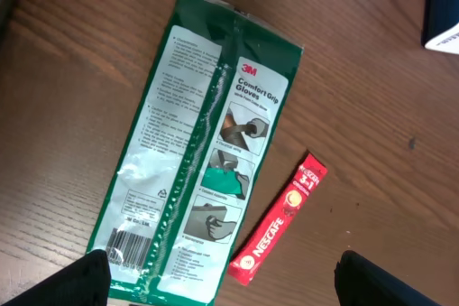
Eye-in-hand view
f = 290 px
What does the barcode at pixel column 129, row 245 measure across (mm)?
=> 35 millimetres wide.
